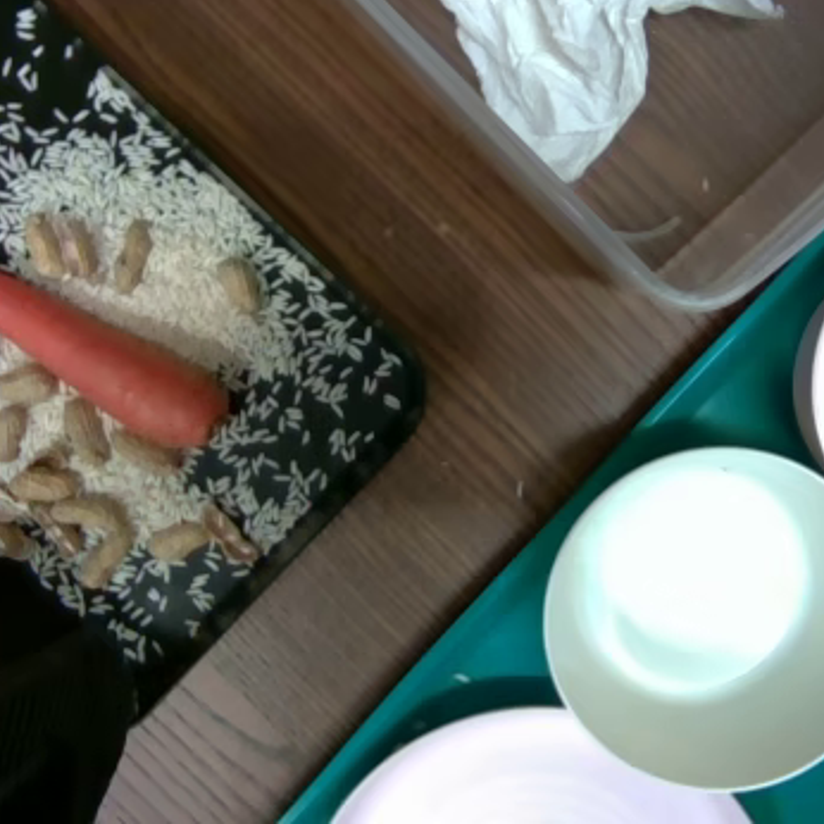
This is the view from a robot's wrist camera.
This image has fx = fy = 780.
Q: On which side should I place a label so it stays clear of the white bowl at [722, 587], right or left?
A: Left.
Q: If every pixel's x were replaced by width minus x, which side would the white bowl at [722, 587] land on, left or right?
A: Left.
